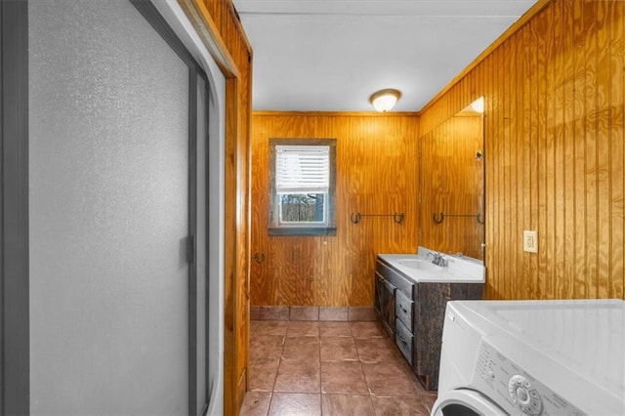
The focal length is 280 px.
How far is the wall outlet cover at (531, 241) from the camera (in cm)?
168.1
